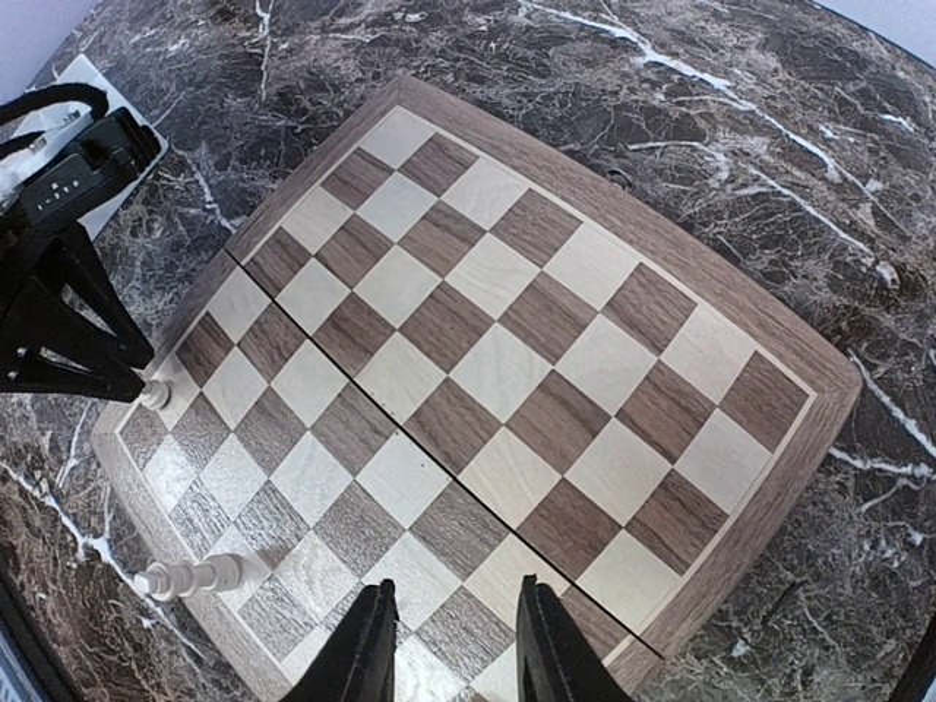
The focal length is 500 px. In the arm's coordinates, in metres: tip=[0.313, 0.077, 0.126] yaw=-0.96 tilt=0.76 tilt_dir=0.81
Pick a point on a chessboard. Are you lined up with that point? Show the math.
Chessboard: at (459, 373)
Going straight down, the gripper lands at: (502, 557)
Offset right in the picture ≈ -0.016 m
Offset up in the picture ≈ 0.073 m
Picture right, in the arm's axes = (cos(yaw), sin(yaw)) = (cos(-0.96), sin(-0.96)) = (0.574, -0.819)
Picture up, in the arm's axes = (-sin(yaw), cos(yaw)) = (0.819, 0.574)
Move = offset right × picture right + offset up × picture up = -0.016 × (0.574, -0.819) + 0.073 × (0.819, 0.574) = (0.051, 0.055) m
New position = tip + move = (0.313, 0.077) + (0.051, 0.055) = (0.364, 0.132) m
Length of the move = √(0.051² + 0.055²) = 0.075 m
Lined up (within 0.02 m)? 0.075 ≥ 0.02, so no
